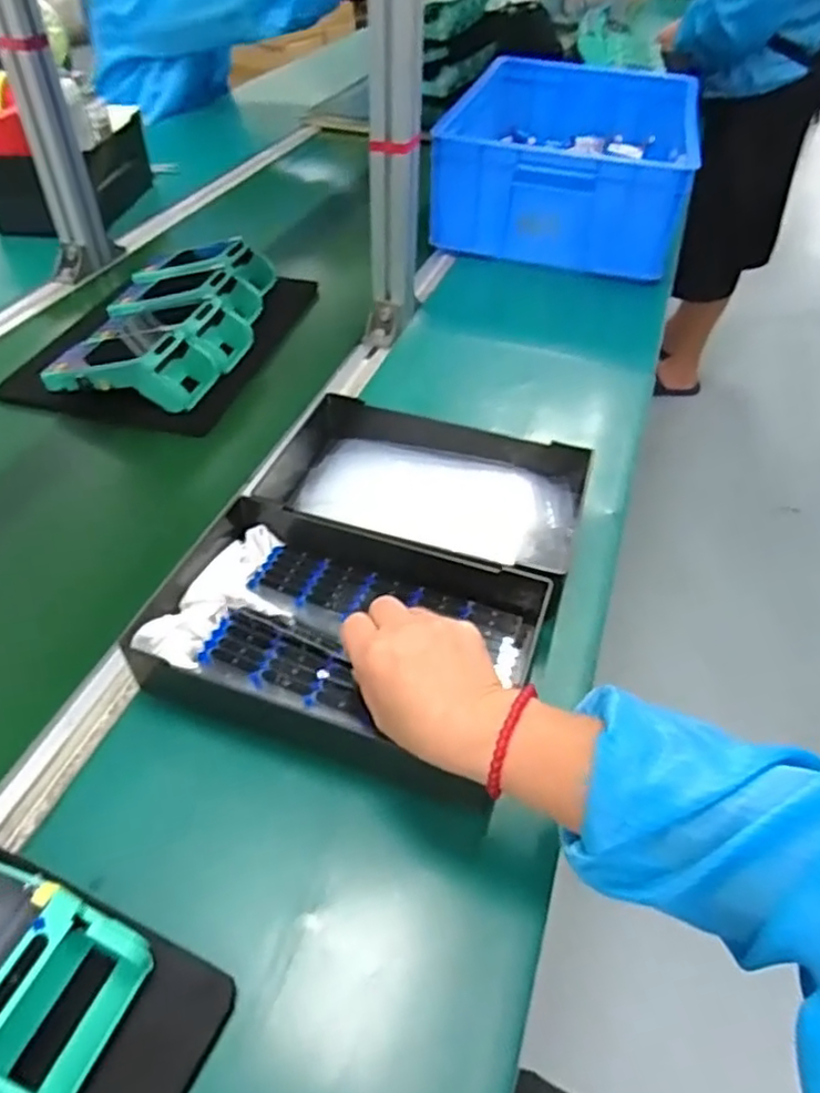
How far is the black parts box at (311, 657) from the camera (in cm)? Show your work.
Opposite edges: (185, 556), (528, 676)
Actual size ≈ 26.2 cm
Size in the image = √((528 - 185)² + (676 - 556)²) = 363 px
Focal length ≈ 700 px
Depth = focal length · actual size / size in the image = 700 · 26.2 / 363 = 50.5 cm
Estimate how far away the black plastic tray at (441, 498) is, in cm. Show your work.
Opposite edges: (275, 459), (578, 523)
Actual size ≈ 27.3 cm
Size in the image = √((578 - 275)² + (523 - 459)²) = 310 px
Depth = focal length · actual size / size in the image = 700 · 27.3 / 310 = 61.6 cm
